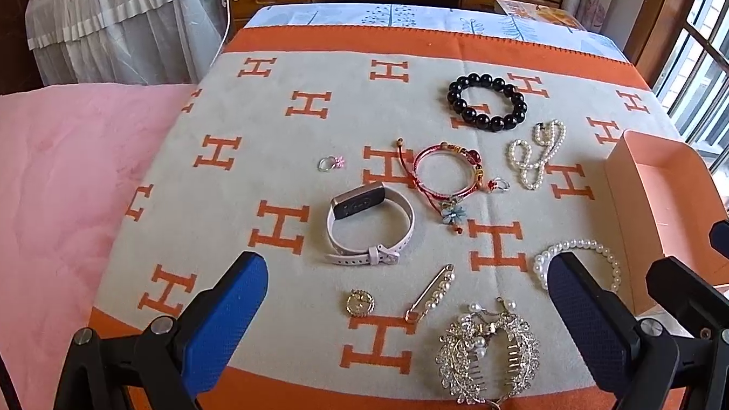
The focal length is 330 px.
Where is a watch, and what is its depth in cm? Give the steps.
Position in the image: (357, 200)
Opposite edges: (327, 224), (414, 224)
Size in the image = 414 - 327 = 87 px
True size ~ 6.9 cm
Depth = focal length * true size / size in the image = 330 * 6.9 / 87 = 26.2 cm
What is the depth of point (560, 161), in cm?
31.1
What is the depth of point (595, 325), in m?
0.072
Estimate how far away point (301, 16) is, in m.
0.491
